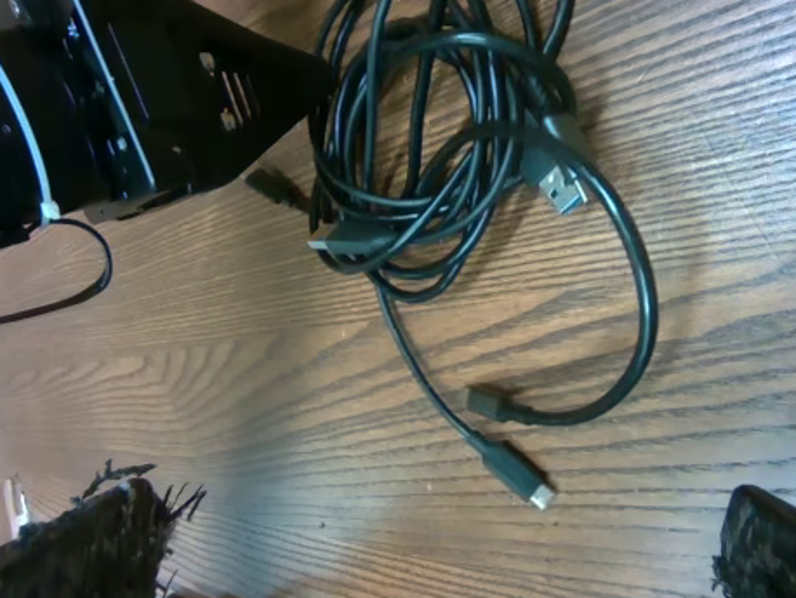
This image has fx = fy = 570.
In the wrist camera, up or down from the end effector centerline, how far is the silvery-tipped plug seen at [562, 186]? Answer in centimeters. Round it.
The silvery-tipped plug seen at [562, 186] is 3 cm up.
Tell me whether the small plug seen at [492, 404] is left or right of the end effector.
The answer is right.
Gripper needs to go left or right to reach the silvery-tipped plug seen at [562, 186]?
Hmm, right.
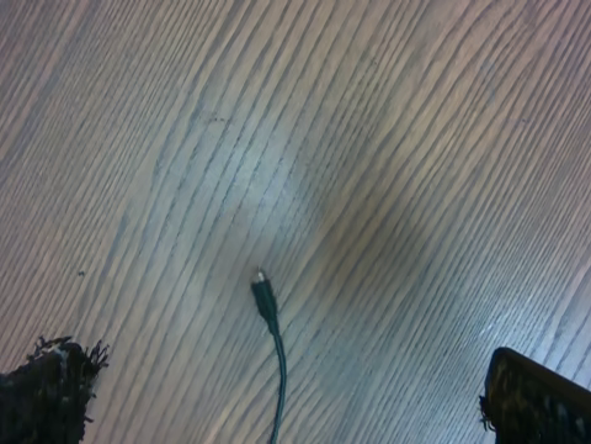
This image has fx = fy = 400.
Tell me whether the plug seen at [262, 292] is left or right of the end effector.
The answer is left.
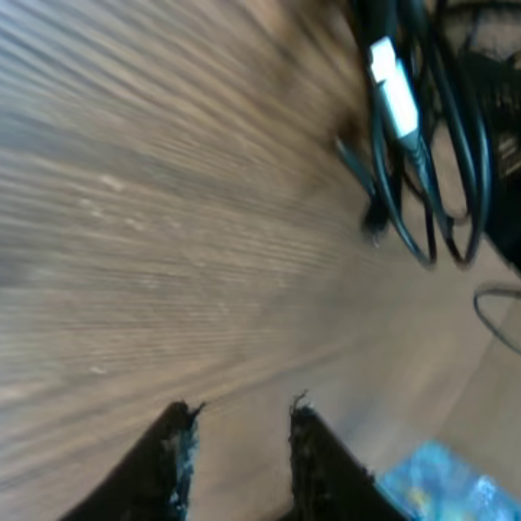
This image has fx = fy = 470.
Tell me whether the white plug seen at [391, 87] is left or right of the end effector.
The answer is right.
